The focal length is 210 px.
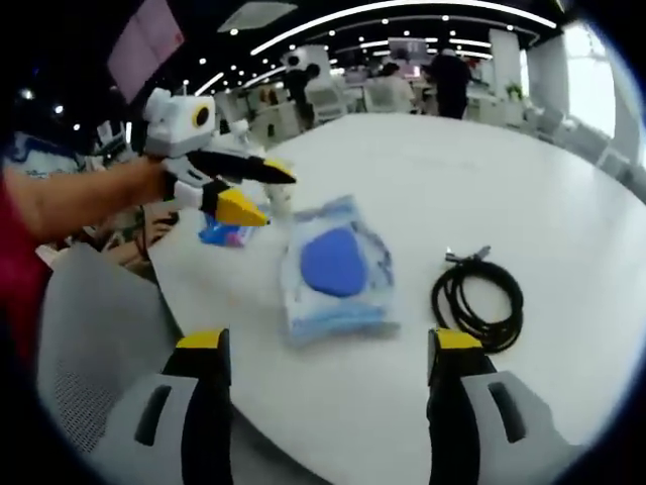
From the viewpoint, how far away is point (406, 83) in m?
1.998

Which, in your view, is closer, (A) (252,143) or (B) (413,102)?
(A) (252,143)

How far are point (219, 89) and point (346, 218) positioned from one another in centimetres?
567.5

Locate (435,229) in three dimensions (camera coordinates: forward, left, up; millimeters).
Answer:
(272, -152, 12)

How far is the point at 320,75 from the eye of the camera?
2322mm

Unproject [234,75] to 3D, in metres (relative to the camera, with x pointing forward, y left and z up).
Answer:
(3.788, 2.282, 4.042)

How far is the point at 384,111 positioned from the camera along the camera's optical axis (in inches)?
91.51

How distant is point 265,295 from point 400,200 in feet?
0.837

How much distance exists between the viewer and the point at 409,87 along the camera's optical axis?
6.731 feet

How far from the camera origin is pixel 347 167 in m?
0.487

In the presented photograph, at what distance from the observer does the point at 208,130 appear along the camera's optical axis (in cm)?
19.6

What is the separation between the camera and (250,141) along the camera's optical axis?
358 millimetres

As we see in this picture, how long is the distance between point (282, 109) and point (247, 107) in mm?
1370

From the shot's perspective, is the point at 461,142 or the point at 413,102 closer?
the point at 461,142

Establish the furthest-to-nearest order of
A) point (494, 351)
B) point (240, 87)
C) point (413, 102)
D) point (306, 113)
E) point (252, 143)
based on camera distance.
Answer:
point (240, 87), point (306, 113), point (413, 102), point (252, 143), point (494, 351)

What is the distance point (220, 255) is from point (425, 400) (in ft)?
1.145

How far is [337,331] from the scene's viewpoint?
0.196 meters
